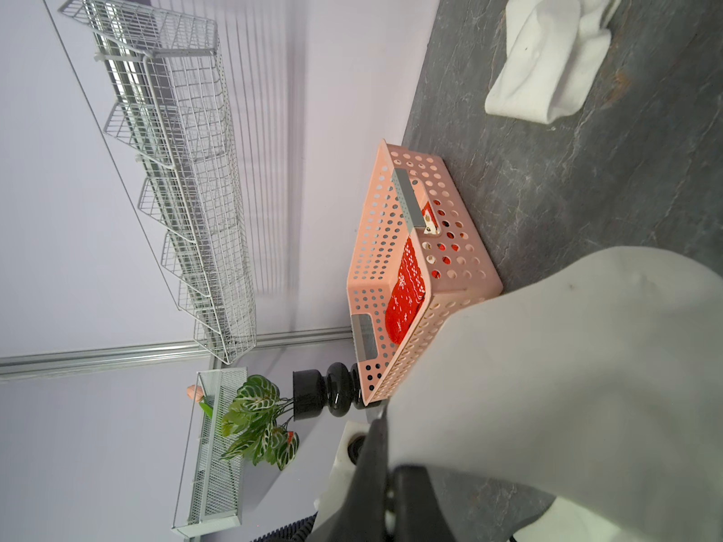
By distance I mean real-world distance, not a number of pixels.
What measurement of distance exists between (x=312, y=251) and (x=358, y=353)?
0.999ft

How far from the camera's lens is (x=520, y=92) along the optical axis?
0.201 m

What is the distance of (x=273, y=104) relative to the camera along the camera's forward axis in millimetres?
477

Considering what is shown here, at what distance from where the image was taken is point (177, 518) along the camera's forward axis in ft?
1.975

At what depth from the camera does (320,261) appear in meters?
0.753

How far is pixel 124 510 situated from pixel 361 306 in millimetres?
629

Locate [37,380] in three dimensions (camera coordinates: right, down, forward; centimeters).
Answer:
(-75.0, 23.8, 78.7)

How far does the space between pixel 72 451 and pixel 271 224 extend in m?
0.625

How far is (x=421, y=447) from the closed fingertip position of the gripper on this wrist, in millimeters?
15

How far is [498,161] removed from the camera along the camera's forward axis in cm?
27.4

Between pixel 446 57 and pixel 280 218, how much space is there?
1.361 ft

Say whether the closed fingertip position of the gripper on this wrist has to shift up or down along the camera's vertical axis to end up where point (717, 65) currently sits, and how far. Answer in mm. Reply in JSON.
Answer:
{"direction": "up", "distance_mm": 138}

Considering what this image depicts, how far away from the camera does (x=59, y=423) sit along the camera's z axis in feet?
2.439

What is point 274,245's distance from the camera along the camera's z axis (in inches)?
27.41

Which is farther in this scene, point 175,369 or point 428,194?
point 175,369

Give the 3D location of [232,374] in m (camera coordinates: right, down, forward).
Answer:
(-0.288, 0.216, 0.722)

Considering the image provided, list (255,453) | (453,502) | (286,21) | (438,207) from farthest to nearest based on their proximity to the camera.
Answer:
(255,453), (286,21), (453,502), (438,207)

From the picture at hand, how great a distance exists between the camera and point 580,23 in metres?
0.165

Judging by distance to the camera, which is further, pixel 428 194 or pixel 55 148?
pixel 55 148

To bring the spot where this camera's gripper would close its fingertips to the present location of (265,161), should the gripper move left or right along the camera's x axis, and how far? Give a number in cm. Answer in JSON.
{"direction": "left", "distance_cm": 17.3}

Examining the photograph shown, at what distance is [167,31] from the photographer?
1.186 ft

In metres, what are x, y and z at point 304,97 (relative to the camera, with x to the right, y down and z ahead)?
(-0.085, -0.251, 0.474)

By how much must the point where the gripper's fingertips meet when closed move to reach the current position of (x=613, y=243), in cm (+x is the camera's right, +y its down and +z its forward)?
(14.8, -6.4, 8.0)

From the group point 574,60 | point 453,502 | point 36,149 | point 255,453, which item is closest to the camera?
point 574,60

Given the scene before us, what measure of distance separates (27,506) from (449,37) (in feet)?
3.496

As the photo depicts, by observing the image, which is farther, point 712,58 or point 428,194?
point 428,194

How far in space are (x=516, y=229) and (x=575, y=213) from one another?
0.056 metres
